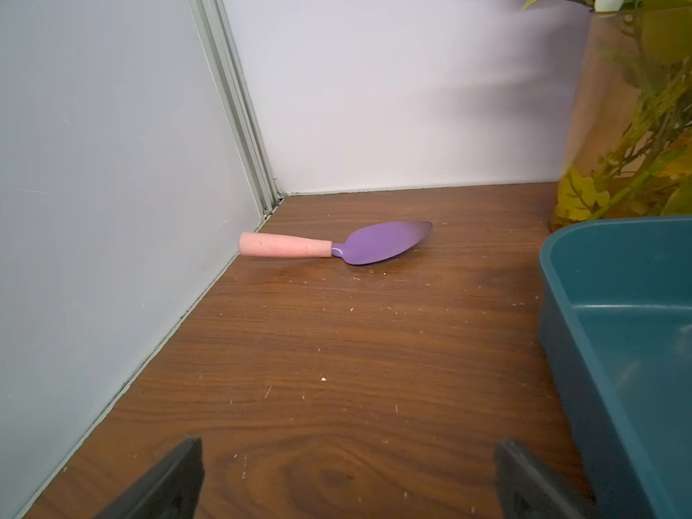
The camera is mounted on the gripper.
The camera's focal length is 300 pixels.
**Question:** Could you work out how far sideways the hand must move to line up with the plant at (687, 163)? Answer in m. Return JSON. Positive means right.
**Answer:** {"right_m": 0.250}

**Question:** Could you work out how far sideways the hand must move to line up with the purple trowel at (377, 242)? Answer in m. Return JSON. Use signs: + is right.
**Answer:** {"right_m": 0.038}

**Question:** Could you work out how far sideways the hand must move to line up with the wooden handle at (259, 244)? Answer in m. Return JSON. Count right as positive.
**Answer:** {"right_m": -0.098}

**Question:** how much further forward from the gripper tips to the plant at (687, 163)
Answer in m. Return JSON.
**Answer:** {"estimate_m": 0.166}

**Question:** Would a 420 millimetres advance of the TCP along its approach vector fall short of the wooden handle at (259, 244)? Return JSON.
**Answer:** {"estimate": false}

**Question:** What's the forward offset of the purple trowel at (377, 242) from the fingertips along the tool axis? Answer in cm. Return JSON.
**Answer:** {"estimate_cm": 25.4}

